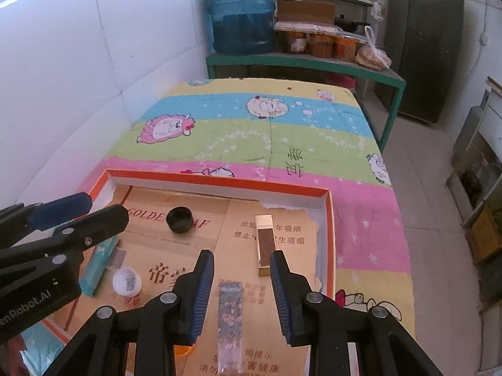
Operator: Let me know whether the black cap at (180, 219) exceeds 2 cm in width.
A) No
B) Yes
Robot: B
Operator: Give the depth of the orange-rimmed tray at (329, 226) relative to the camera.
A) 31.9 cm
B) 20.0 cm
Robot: B
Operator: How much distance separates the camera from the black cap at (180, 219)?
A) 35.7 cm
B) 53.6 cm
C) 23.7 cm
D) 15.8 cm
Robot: C
